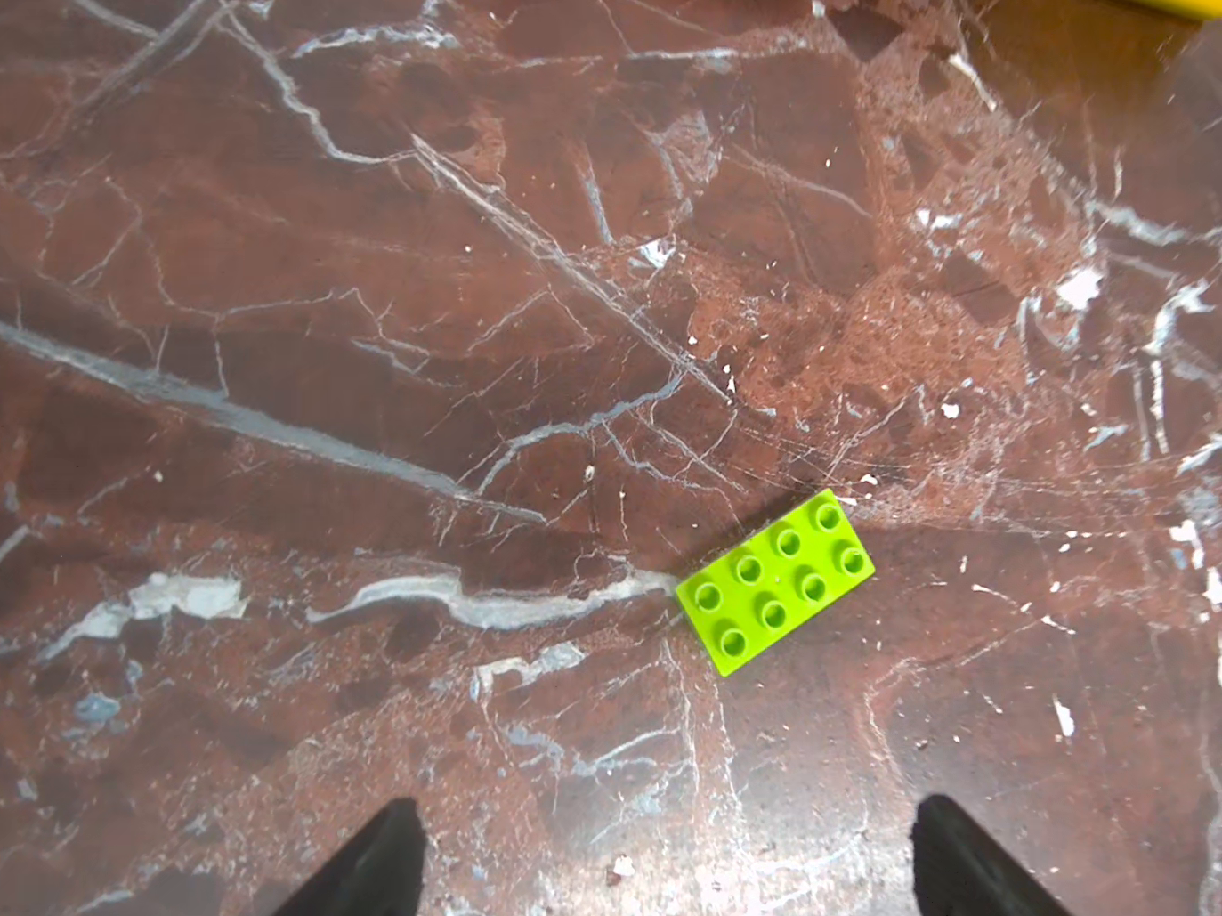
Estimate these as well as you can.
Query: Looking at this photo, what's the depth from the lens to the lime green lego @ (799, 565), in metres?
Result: ~0.20 m
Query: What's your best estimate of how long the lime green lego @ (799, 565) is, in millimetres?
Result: ~62 mm
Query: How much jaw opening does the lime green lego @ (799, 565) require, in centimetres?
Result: ~3 cm
